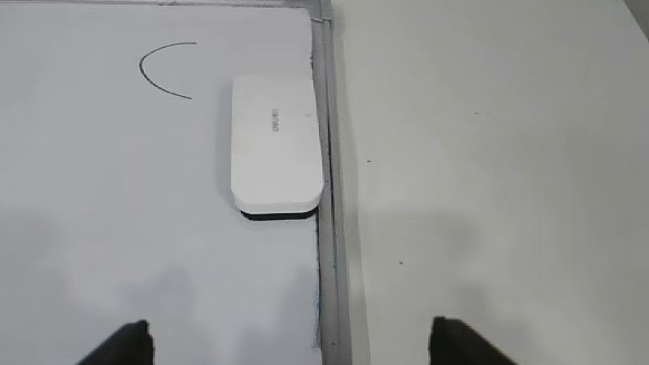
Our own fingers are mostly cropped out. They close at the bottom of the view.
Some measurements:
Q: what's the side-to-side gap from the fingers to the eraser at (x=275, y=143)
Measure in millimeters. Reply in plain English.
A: Roughly 4mm left.
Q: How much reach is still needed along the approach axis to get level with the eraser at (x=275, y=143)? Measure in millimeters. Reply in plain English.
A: The eraser at (x=275, y=143) is 258mm ahead.
